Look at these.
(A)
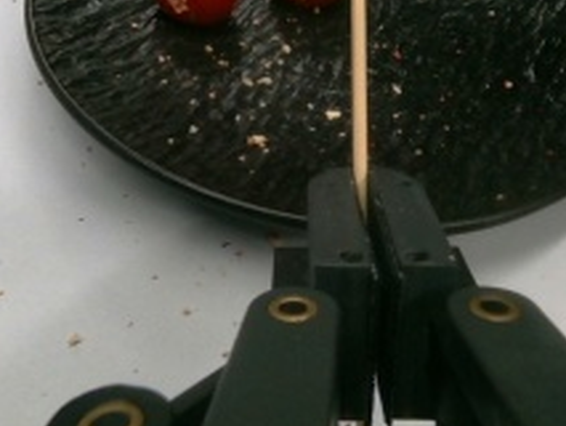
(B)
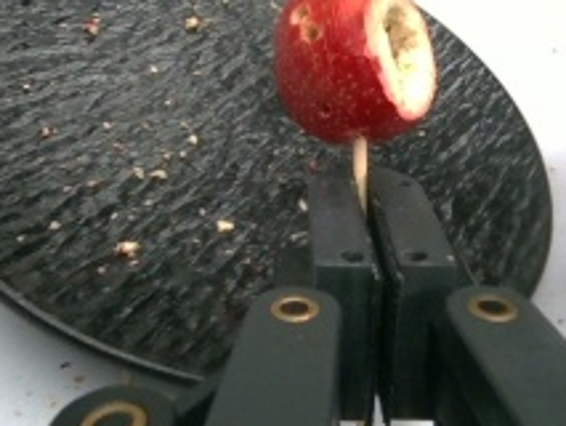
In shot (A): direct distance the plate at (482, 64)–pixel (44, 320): 6 inches.
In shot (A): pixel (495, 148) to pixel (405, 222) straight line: 4 inches.
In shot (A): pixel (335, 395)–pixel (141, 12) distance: 7 inches.
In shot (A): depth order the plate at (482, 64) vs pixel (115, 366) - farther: The plate at (482, 64).
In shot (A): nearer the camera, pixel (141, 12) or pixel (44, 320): Pixel (44, 320).
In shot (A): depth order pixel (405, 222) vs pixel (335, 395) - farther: Pixel (405, 222).
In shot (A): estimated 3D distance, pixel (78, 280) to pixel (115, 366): 1 inch.
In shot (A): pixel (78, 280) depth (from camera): 6 inches.
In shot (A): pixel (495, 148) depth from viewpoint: 7 inches.
